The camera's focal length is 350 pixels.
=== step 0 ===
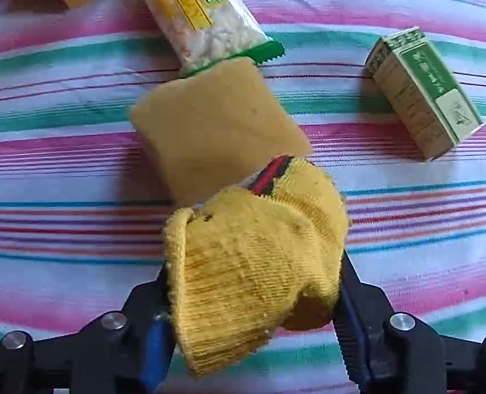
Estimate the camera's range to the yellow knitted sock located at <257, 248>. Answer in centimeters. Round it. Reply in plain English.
The yellow knitted sock located at <257, 248> sits about 9 centimeters away.
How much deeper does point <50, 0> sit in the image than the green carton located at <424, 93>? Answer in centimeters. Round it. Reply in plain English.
Point <50, 0> sits 4 centimeters further back.
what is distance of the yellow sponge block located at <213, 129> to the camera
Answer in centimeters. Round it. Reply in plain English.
The camera is 14 centimeters from the yellow sponge block located at <213, 129>.
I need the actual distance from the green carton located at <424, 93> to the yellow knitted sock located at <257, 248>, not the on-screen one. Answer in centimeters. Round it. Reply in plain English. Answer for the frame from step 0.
Straight line: 13 centimeters.
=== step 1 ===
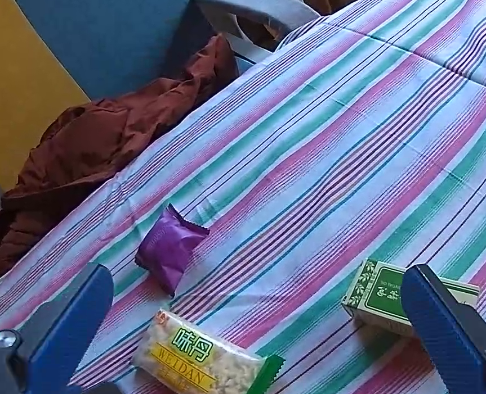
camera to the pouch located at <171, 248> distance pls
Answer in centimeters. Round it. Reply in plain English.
Approximately 27 centimeters.
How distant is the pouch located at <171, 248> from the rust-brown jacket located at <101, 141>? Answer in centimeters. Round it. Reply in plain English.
Straight line: 30 centimeters.
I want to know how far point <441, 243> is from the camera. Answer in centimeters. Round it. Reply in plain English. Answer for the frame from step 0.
The camera is 17 centimeters from point <441, 243>.
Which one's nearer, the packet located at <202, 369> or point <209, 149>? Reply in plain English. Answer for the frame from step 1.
The packet located at <202, 369> is in front.
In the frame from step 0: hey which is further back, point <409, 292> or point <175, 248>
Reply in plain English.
I'd go with point <409, 292>.
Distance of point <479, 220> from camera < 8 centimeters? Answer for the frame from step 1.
Nope
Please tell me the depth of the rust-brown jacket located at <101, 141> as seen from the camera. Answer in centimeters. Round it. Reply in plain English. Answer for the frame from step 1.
Maybe 49 centimeters.
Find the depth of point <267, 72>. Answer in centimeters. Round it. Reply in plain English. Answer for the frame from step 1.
It's roughly 39 centimeters from the lens.
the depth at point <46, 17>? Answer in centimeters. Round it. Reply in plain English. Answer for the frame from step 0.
It's 19 centimeters away.
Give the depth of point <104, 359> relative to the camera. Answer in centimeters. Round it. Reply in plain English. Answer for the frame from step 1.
Its depth is about 26 centimeters.
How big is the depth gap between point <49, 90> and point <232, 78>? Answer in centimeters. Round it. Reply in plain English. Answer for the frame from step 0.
Point <49, 90> is 4 centimeters farther back.
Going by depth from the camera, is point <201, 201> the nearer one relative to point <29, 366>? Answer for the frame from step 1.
Nope
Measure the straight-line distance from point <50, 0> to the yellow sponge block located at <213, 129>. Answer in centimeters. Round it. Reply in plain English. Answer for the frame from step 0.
Estimated: 18 centimeters.
